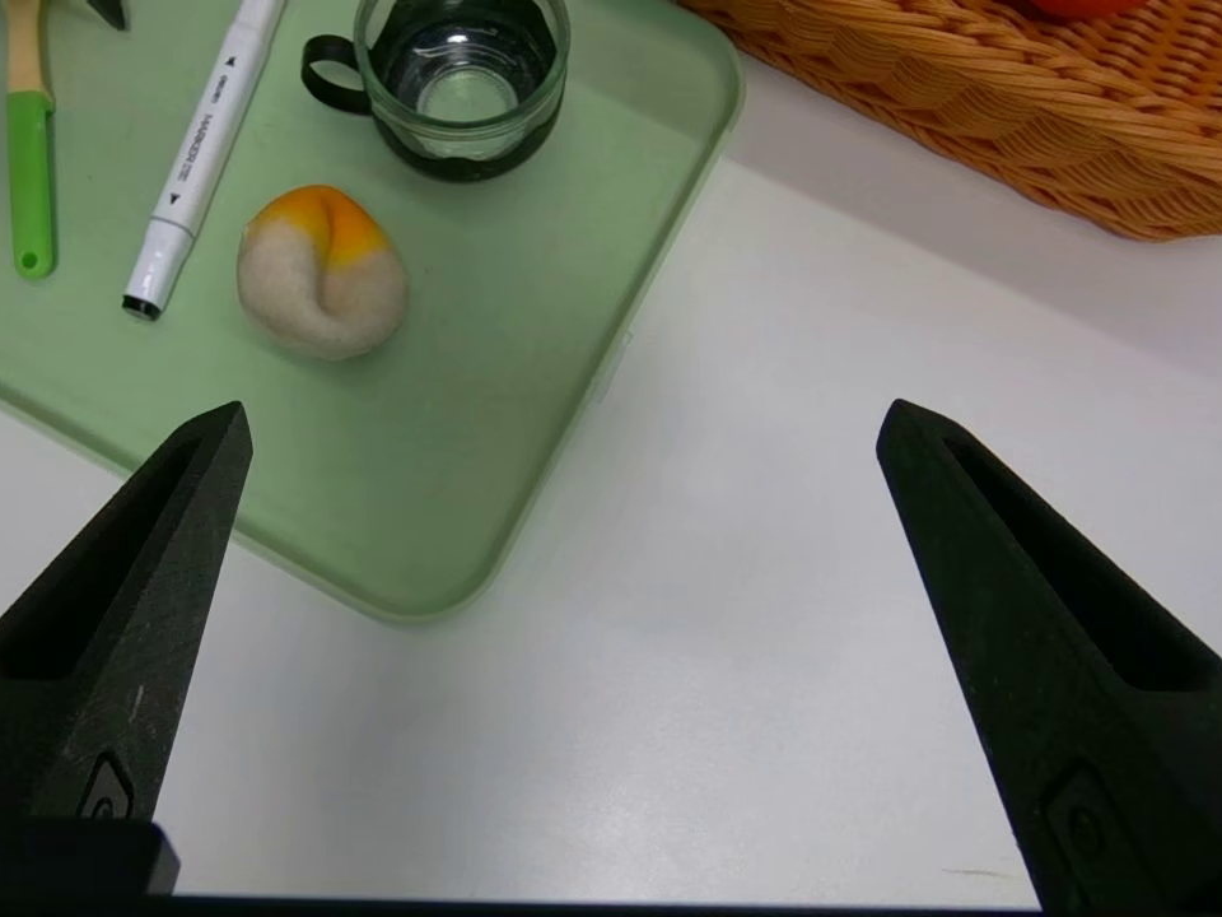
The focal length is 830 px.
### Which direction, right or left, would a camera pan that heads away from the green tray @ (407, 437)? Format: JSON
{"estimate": "right"}

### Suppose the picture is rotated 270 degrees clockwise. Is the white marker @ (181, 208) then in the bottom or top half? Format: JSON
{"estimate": "bottom"}

